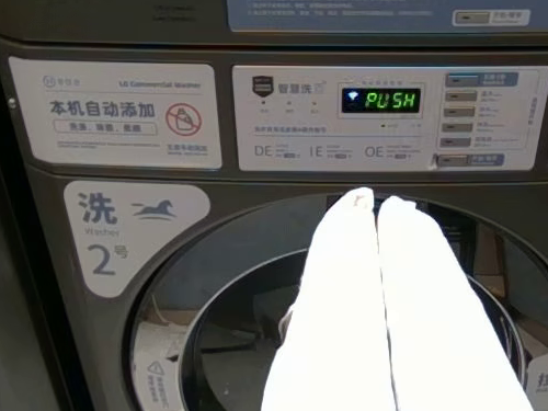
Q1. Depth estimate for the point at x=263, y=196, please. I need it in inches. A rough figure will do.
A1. about 28 in

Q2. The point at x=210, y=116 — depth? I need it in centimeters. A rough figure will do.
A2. about 67 cm

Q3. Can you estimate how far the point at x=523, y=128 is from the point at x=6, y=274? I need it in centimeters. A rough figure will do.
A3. about 58 cm

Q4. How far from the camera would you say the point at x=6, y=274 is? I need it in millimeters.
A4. about 835 mm

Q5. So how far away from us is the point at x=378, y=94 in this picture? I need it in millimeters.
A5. about 642 mm

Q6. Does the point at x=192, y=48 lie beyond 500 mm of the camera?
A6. yes

